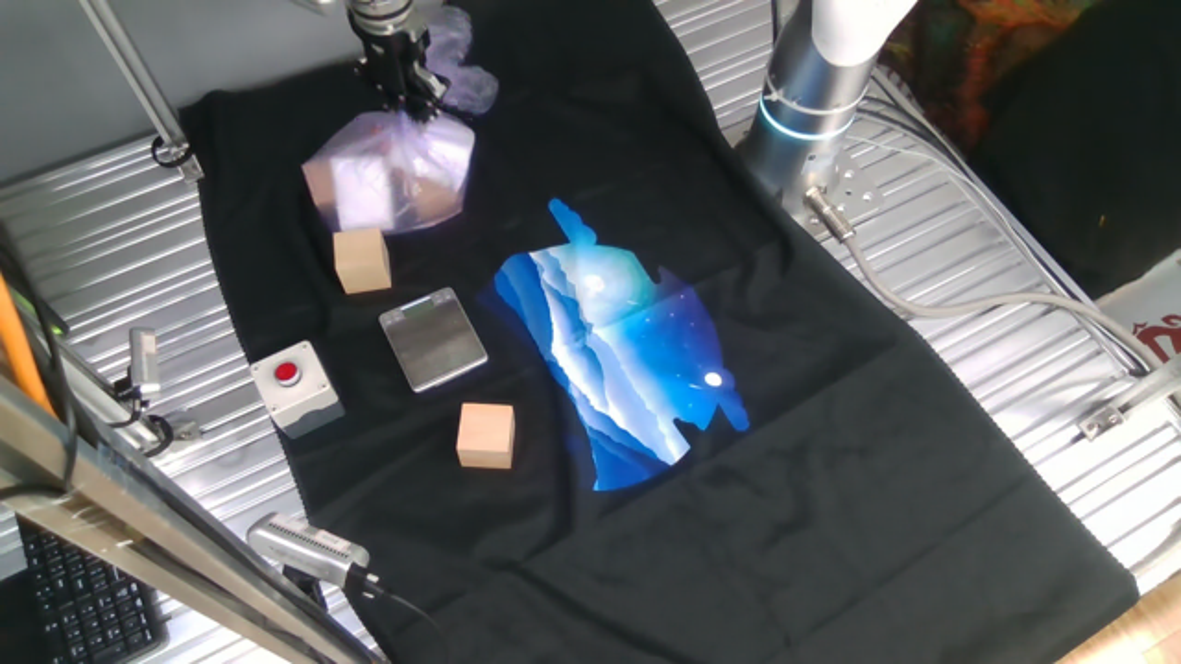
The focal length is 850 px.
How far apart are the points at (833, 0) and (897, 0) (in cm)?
7.3
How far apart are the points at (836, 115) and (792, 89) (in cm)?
6.9
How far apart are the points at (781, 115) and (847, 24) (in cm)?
17.0
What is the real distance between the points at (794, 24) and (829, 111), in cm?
11.9
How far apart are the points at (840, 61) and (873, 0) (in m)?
0.088
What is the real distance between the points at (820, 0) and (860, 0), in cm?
4.1
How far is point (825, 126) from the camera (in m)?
1.066
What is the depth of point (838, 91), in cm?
101.3
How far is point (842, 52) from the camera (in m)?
0.957
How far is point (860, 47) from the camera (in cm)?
95.3
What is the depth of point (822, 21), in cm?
91.6
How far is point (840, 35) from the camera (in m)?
0.931
